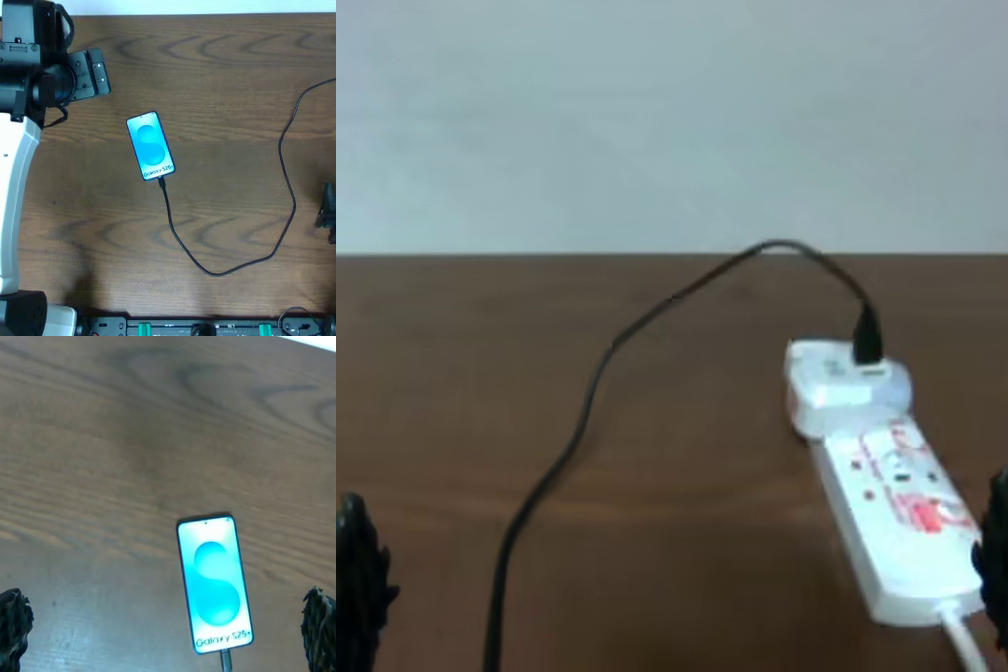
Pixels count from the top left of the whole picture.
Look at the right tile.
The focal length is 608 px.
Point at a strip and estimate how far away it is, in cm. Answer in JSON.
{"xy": [889, 489], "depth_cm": 31.5}
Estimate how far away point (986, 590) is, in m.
0.093
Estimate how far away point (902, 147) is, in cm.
58.2
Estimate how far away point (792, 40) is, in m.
0.529
